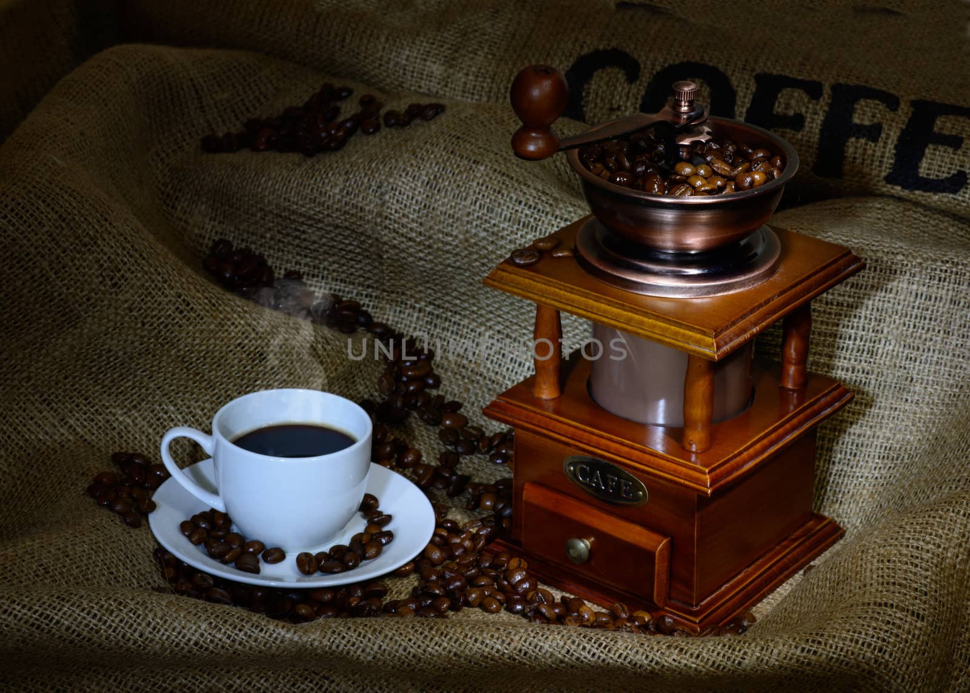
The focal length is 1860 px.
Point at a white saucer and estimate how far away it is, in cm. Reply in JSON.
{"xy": [286, 572], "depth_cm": 90.5}
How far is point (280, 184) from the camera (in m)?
1.110
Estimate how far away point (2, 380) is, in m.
0.986
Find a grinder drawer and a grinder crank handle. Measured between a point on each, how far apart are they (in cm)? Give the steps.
Grinder drawer: at (596, 542), depth: about 90.5 cm
Grinder crank handle: at (554, 96), depth: about 82.2 cm
Gap in the image plane: about 20.7 cm
Depth gap = 90.5 - 82.2 = 8.3 cm
Total distance = sqrt(gap in the image plane^2 + depth gap^2) = sqrt(20.7^2 + 8.3^2) = 22.3 cm
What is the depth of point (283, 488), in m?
0.880
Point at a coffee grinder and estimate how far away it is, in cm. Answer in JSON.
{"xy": [682, 384], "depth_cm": 87.7}
